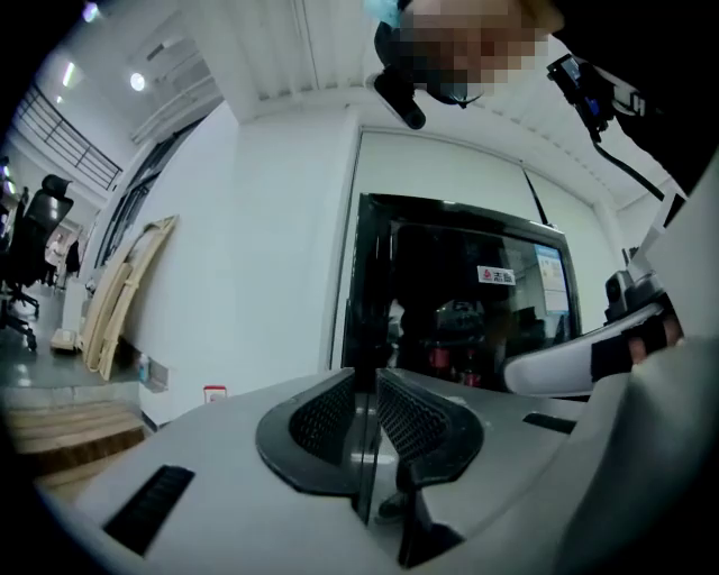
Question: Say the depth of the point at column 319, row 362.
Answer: 0.756 meters

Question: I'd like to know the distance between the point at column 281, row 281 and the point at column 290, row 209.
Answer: 0.433 meters

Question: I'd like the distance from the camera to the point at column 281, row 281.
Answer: 0.813 meters

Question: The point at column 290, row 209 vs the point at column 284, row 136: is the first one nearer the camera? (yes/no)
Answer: yes

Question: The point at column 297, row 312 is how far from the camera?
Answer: 0.780 meters

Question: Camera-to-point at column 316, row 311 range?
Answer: 0.781 meters

